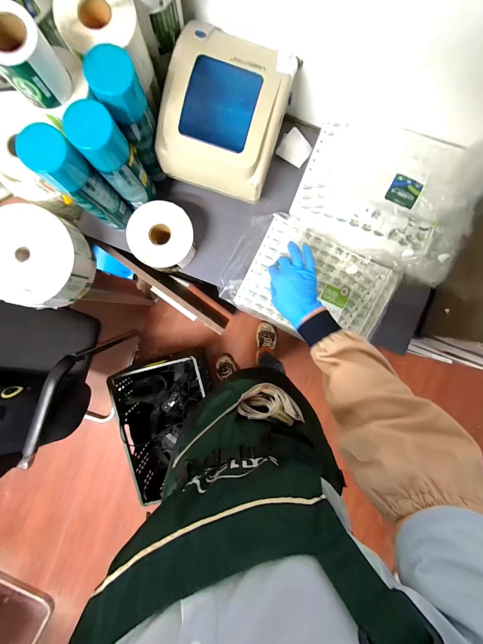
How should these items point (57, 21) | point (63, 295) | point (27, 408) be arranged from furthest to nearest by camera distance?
point (27, 408) → point (63, 295) → point (57, 21)

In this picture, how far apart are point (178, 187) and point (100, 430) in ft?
4.602

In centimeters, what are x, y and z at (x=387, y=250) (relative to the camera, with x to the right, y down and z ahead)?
(31.0, -15.2, 52.7)

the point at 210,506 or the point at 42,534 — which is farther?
the point at 42,534

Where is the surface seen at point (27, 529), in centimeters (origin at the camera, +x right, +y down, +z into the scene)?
(-124.3, 120.0, 143.9)

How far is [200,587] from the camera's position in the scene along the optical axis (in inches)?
7.51

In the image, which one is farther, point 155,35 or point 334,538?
point 155,35

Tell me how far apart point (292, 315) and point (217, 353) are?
1039 millimetres

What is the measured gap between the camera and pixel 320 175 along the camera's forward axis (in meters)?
0.517

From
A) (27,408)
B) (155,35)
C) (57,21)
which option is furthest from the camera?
(27,408)

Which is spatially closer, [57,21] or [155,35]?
[57,21]

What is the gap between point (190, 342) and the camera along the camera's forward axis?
4.719ft

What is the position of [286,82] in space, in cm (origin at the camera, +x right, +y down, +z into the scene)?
(7.3, -38.7, 40.2)

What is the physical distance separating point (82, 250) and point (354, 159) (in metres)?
0.585

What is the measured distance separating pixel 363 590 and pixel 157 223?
0.566m

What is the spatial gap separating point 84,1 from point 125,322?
1203mm

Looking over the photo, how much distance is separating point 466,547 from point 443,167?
1.953ft

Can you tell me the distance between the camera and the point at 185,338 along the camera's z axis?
143.1cm

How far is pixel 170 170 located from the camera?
471 mm

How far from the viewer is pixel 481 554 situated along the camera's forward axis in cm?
18.1

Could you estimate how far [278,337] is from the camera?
4.396 feet

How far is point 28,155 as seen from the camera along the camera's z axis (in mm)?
326

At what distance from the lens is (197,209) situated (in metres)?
0.569
